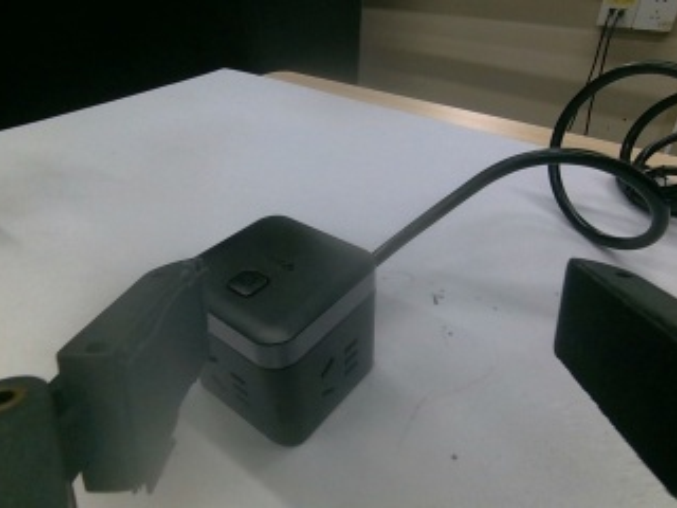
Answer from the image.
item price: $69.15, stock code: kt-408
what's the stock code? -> kt-408
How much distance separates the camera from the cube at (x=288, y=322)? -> 14.5 centimeters
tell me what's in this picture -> a black cube-shaped power strip with a coiled cord sits on a white tabletop between two dark gripper fingers.
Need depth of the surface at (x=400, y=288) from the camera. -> 24.5 centimeters
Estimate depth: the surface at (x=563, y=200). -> 29.2 centimeters
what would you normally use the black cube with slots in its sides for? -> plugging in electrical devices
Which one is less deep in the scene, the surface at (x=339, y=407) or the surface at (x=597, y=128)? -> The surface at (x=339, y=407)
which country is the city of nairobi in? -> nairobi is in kenya.
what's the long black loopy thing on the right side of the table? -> it's a power cable.
